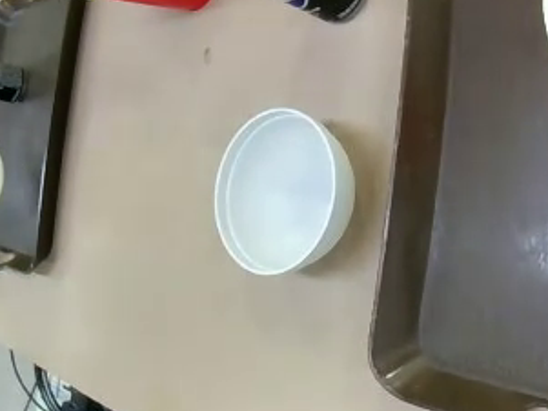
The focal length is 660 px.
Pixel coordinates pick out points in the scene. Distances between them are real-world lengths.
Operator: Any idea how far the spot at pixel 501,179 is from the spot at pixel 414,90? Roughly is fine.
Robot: Approximately 0.08 m.
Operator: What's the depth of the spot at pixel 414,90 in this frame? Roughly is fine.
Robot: 0.40 m.
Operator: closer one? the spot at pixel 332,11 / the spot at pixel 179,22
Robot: The spot at pixel 332,11 sits closer.
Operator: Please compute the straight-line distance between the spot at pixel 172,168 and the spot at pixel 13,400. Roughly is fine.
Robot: Close to 2.84 m.
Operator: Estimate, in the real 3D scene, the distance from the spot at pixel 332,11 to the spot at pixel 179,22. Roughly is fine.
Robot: Roughly 0.21 m.
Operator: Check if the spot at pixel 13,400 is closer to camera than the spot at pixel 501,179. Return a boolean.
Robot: false
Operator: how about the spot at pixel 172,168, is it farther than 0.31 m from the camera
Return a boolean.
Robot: true
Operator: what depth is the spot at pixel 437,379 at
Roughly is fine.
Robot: 0.38 m from the camera.
